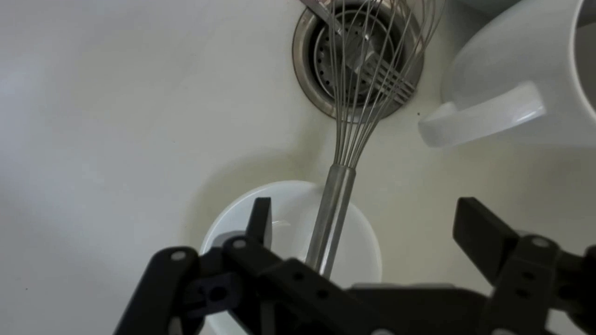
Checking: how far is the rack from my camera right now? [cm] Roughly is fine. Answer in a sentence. This image doesn't seem to have a rack in it.
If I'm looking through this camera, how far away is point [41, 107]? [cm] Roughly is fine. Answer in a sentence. The distance from the camera to point [41, 107] is 24 cm.
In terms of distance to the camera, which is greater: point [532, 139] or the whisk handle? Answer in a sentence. Between point [532, 139] and the whisk handle, the object deeper in the scene is the whisk handle.
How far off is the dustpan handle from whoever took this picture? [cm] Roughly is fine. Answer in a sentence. I don't see any dustpan handle in this image.
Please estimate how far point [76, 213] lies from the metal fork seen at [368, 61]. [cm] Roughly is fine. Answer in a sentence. In the real scene, point [76, 213] and the metal fork seen at [368, 61] are separated by 25 cm, point to point.
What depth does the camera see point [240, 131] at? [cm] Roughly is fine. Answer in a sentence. Point [240, 131] has a depth from the camera of 26 cm.
